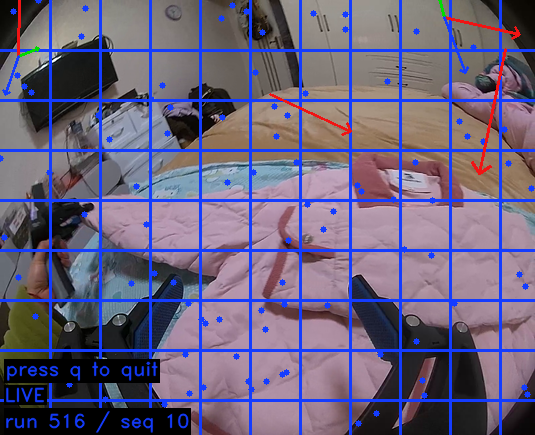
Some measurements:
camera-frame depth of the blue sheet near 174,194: 19.9 inches
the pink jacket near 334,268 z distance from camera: 8.4 inches
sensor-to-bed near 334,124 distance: 24.4 inches
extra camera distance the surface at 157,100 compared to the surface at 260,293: 48.8 inches
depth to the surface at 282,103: 39.0 inches
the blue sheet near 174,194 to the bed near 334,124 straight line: 21.9 inches
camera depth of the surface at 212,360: 7.1 inches
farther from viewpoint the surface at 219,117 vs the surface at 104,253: The surface at 219,117
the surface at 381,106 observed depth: 28.5 inches
